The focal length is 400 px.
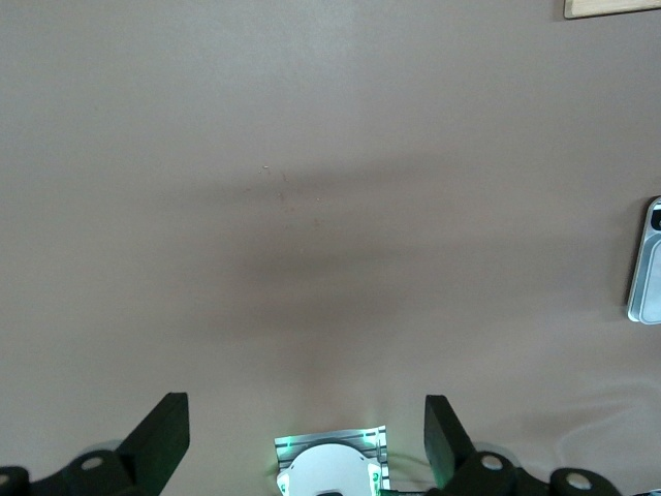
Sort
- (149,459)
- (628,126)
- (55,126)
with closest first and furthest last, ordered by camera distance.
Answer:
1. (149,459)
2. (55,126)
3. (628,126)

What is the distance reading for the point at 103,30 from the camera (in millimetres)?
447

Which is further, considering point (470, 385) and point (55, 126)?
point (470, 385)

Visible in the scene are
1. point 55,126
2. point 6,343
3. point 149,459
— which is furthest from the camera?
point 6,343

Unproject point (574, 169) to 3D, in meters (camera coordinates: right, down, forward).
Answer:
(0.331, -0.113, 0.546)

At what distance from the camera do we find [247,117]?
492 mm

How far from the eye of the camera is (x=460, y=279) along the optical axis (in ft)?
1.965

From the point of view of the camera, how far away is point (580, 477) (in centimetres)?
9.4

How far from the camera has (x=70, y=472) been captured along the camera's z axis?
0.330 ft

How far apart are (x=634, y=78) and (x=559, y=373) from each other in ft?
1.525

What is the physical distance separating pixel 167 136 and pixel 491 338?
56.0cm

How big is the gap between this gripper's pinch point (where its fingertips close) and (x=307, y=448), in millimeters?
618

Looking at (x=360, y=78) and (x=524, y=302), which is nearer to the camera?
(x=360, y=78)

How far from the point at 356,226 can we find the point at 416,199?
90 mm

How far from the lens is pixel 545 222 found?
1.881 feet

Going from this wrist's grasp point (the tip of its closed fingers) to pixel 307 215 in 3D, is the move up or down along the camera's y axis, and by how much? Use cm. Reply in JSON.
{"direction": "up", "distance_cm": 11.3}

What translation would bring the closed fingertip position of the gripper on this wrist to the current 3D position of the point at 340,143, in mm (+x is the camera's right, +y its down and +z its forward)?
(19, -202, 347)

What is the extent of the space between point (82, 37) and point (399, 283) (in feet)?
1.640

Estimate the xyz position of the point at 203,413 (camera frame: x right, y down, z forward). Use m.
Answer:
(-0.217, 0.270, 0.666)

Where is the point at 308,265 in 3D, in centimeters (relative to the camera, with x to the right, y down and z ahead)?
(-3.6, 1.8, 57.4)

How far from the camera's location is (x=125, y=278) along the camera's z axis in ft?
1.846

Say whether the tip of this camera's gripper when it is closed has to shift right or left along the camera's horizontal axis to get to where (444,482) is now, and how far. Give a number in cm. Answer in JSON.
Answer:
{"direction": "right", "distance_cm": 4.4}

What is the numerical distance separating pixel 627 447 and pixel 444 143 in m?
0.710

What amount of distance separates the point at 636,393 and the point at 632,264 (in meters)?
0.271

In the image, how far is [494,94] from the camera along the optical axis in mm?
501

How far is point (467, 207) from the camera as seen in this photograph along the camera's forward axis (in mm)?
556

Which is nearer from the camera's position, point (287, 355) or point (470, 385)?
point (287, 355)
